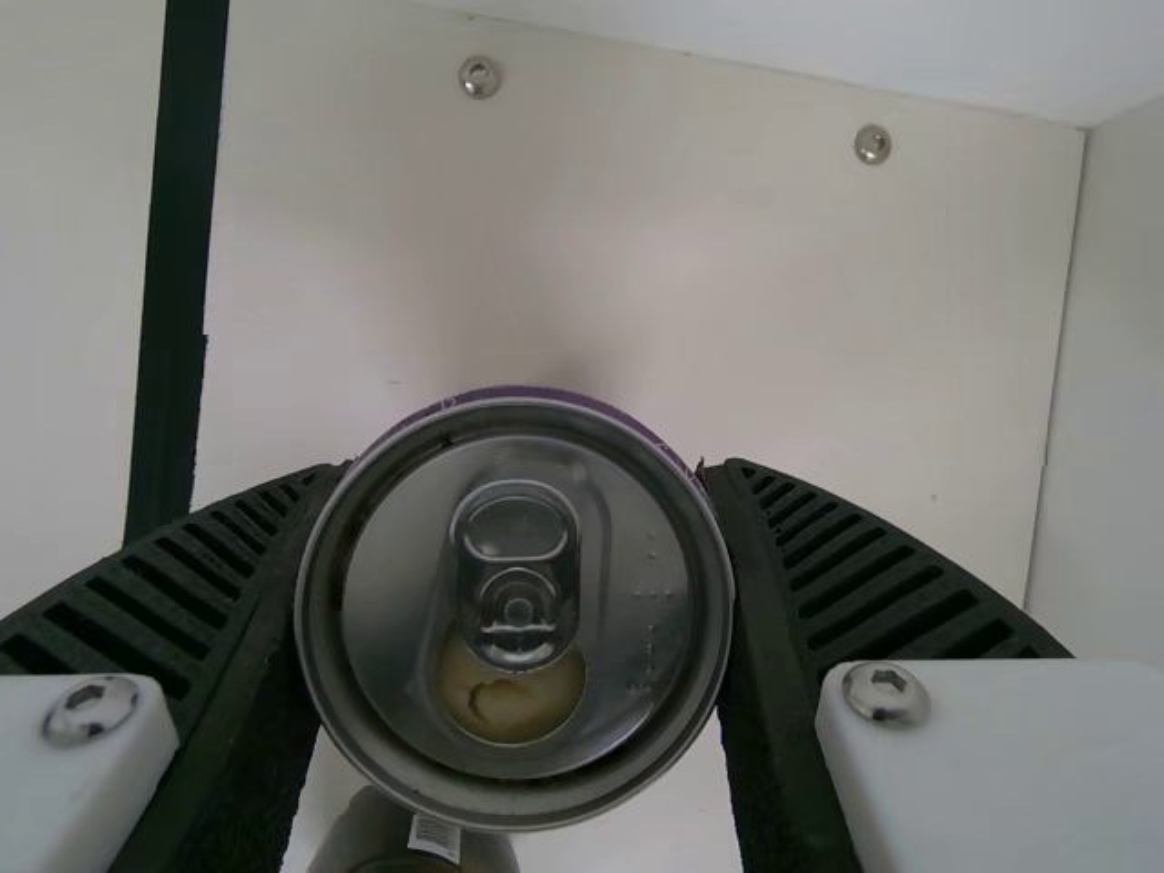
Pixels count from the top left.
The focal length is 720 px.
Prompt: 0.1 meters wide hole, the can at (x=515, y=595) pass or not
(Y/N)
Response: Y

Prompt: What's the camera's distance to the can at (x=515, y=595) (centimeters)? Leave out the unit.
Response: 8.4

